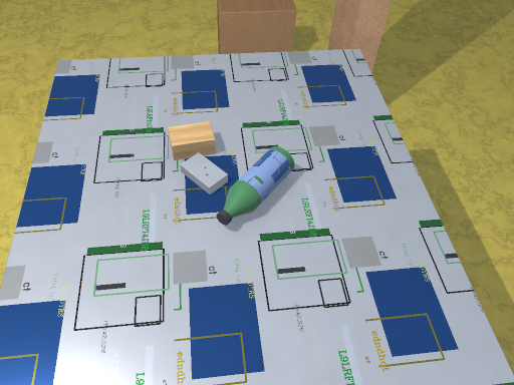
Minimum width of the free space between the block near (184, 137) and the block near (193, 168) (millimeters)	9 millimetres
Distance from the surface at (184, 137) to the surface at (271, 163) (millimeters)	219 millimetres
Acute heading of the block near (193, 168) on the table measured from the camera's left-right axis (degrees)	43 deg
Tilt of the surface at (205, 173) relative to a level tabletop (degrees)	0 deg
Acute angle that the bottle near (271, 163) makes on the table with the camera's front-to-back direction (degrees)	33 deg
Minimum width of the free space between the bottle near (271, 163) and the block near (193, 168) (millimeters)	39 millimetres
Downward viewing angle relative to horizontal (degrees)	50 deg
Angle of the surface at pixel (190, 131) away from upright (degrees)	90 deg
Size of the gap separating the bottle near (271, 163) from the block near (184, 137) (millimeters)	114 millimetres
